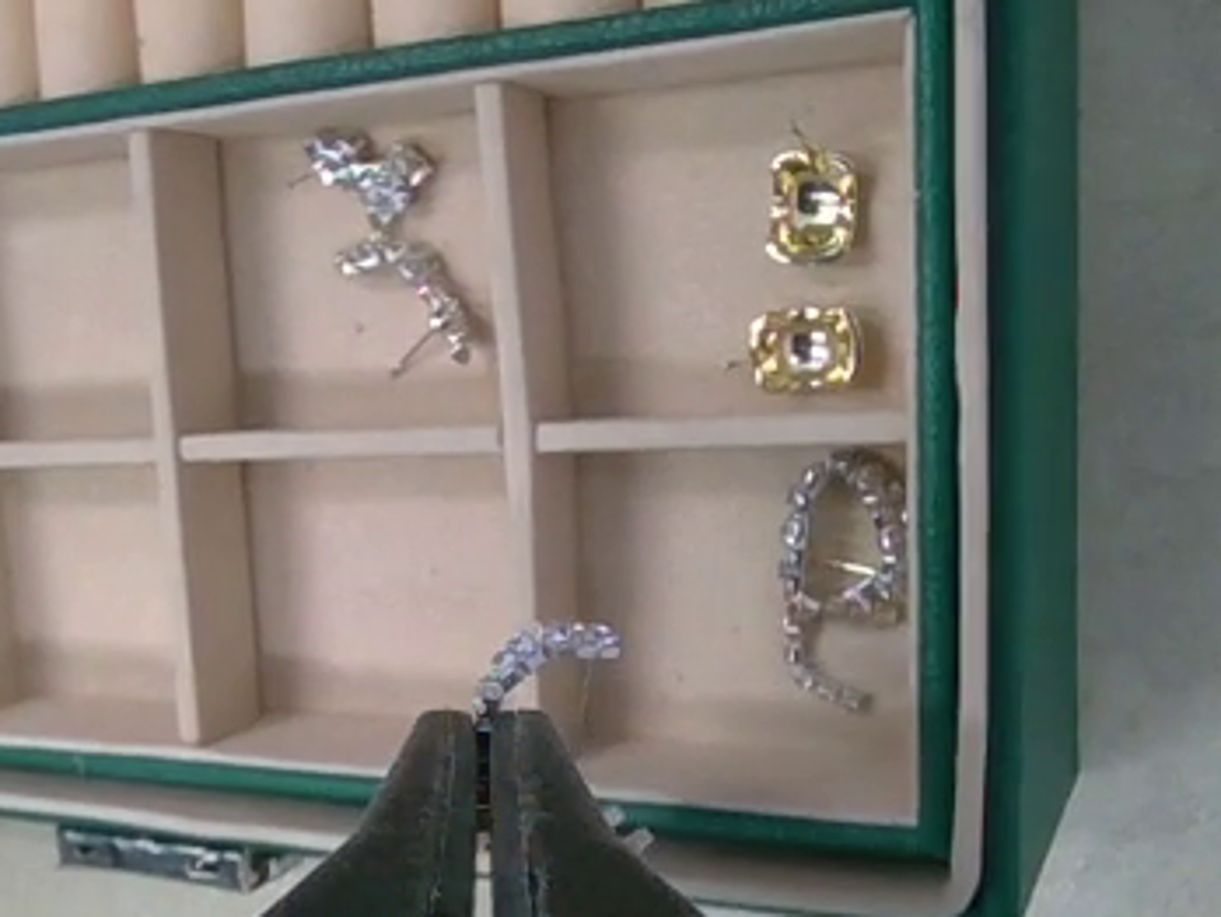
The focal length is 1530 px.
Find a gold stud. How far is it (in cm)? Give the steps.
Position in the image: (816, 190)
Endpoints: (812, 264), (817, 149)
Size in the image = √((817 − 812)² + (264 − 149)²) = 115 px
Actual size ≈ 1.2 cm
Distance from the camera = focal length × actual size ÷ size in the image = 1530 × 1.2 ÷ 115 = 16.0 cm
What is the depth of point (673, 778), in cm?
17.5
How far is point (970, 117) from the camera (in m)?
0.142
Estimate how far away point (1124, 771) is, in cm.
20.5
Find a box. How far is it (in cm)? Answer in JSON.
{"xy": [43, 540], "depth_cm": 22.2}
